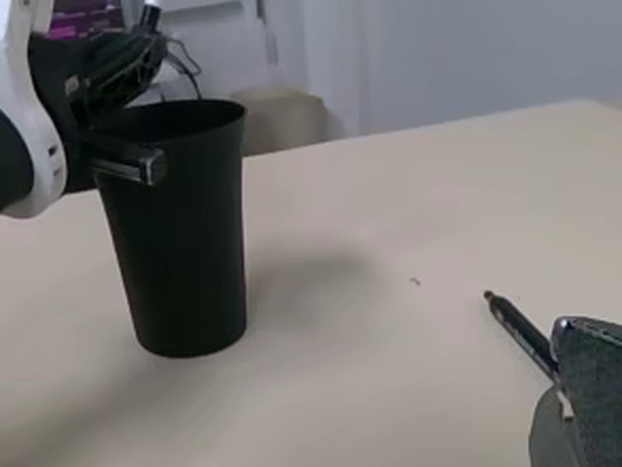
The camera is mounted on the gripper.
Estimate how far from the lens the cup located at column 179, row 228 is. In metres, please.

About 0.372 m.

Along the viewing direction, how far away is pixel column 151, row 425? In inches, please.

About 13.7 in.

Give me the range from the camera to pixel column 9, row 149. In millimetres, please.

About 294 mm.

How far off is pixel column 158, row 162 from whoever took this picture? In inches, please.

About 13.0 in.

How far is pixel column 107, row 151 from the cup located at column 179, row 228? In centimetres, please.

About 5.3 cm.

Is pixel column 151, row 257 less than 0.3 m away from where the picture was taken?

No.

